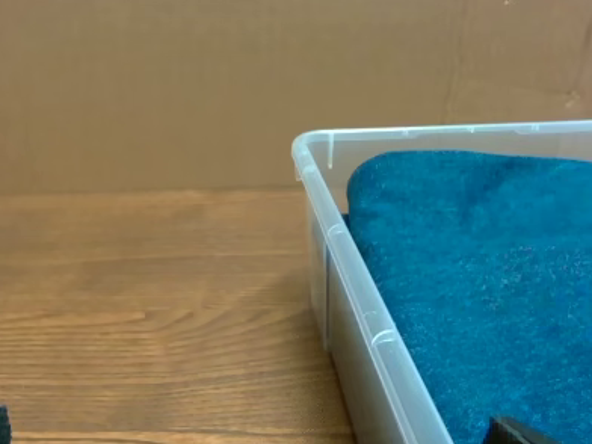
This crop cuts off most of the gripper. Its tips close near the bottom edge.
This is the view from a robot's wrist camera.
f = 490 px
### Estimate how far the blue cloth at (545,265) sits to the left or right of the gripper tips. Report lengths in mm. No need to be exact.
147 millimeters right

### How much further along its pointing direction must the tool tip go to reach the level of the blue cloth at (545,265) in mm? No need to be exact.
approx. 141 millimeters

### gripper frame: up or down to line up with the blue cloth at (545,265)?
down

